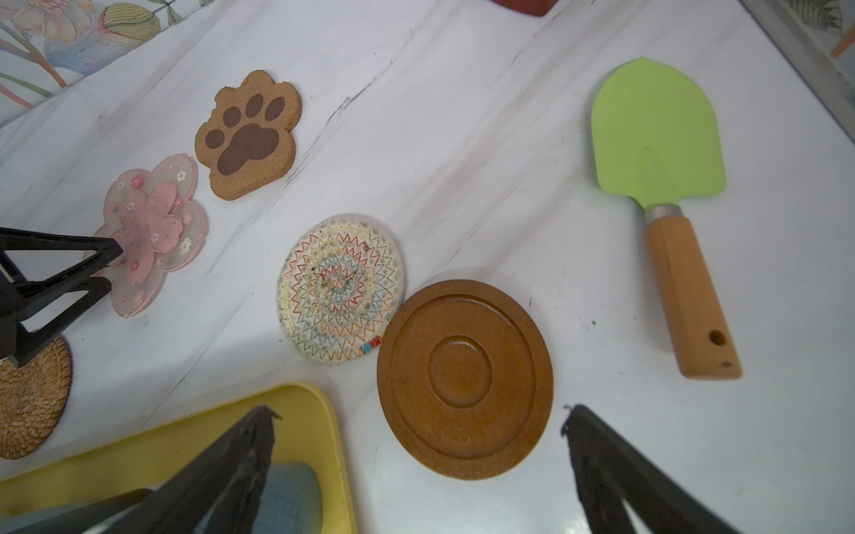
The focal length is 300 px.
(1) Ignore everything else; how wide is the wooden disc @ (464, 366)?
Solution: 10.8 cm
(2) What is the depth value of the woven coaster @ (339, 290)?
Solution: 22.5 cm
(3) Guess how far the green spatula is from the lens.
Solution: 19.3 cm
